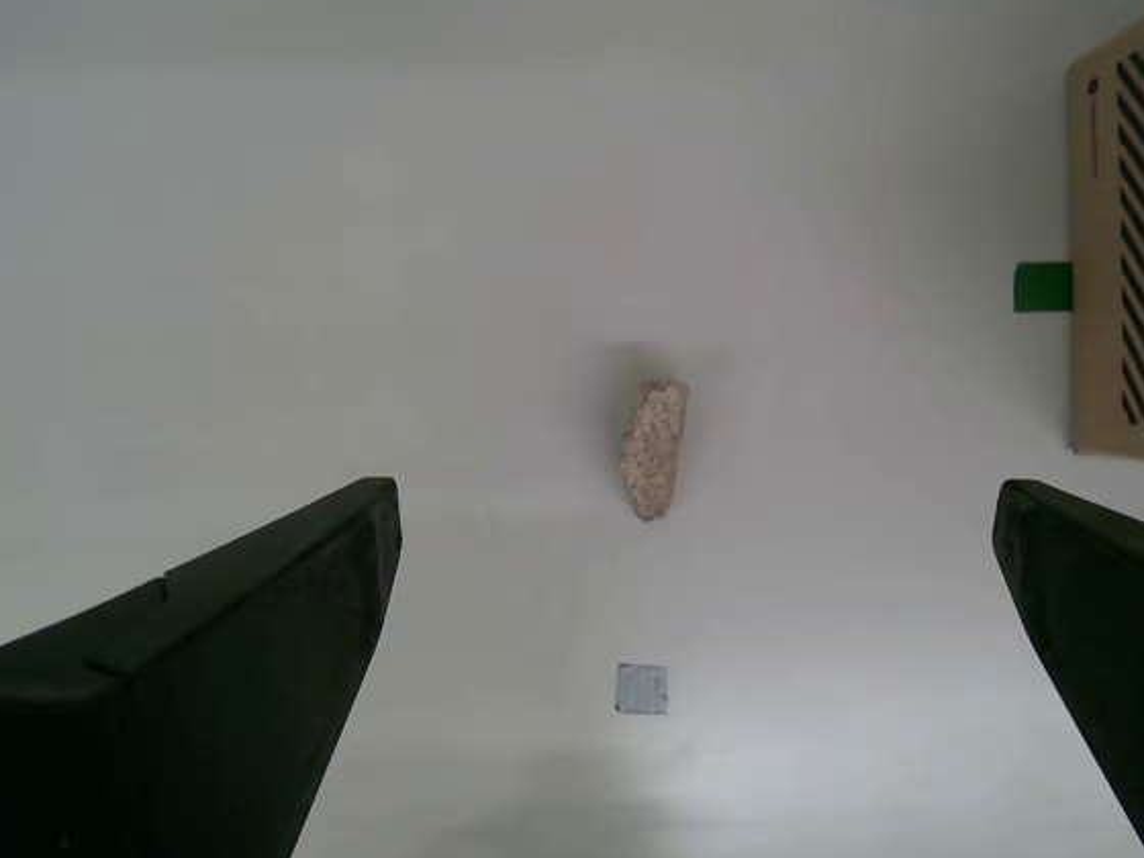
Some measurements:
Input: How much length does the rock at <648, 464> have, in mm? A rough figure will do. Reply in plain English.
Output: Measured along its longest side, the rock at <648, 464> is about 65mm.
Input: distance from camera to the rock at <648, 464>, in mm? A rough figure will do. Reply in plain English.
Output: Along the camera's viewing axis, the rock at <648, 464> is 366mm out.
